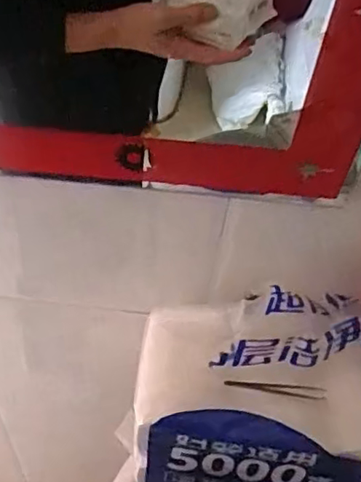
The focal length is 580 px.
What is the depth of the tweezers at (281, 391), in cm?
53.7
